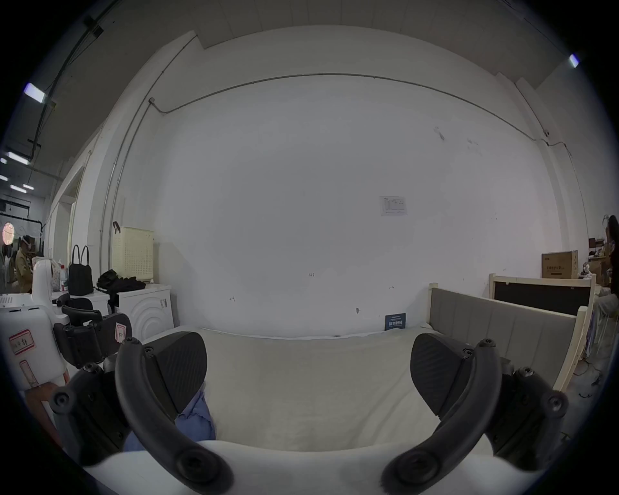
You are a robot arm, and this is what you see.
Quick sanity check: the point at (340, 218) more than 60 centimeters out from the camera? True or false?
true
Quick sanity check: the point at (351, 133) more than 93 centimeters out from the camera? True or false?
true
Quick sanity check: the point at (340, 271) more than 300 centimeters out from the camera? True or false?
false
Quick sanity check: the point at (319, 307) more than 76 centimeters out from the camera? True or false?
true
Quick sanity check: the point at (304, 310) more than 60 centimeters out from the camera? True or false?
true
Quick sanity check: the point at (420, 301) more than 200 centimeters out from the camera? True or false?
false
